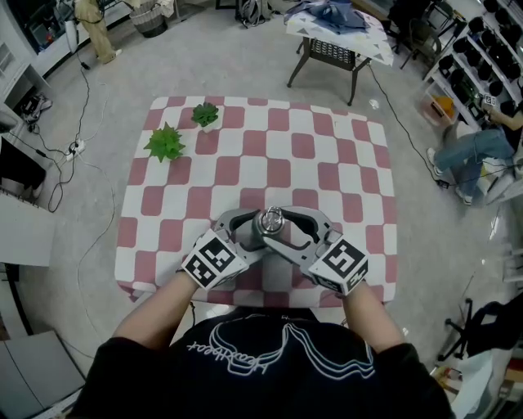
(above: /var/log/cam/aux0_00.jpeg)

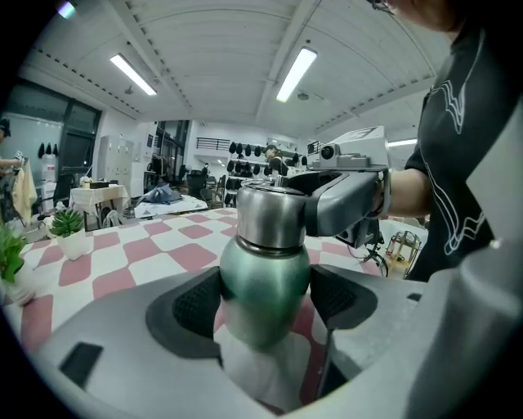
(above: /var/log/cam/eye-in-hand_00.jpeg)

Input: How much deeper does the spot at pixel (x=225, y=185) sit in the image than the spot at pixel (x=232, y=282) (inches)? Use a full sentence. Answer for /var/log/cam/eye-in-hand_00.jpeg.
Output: Taking the spot at pixel (x=232, y=282) as the reference, the spot at pixel (x=225, y=185) is farther away by 104.6 in.
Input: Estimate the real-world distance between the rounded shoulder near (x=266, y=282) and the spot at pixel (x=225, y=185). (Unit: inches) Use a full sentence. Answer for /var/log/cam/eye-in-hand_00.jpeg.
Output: The straight-line distance between the rounded shoulder near (x=266, y=282) and the spot at pixel (x=225, y=185) is 112.5 in.
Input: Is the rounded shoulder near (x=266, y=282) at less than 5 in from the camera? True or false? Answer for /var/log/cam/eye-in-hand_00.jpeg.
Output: true
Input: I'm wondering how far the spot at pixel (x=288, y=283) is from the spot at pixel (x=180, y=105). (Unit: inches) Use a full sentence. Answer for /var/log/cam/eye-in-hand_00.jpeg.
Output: Taking depth into account, the spot at pixel (x=180, y=105) and the spot at pixel (x=288, y=283) are 149.4 in apart.
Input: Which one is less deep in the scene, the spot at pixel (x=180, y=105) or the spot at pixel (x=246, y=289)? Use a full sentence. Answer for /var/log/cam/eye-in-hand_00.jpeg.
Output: Of the two, the spot at pixel (x=180, y=105) and the spot at pixel (x=246, y=289), the one nearest the camera is the spot at pixel (x=246, y=289).
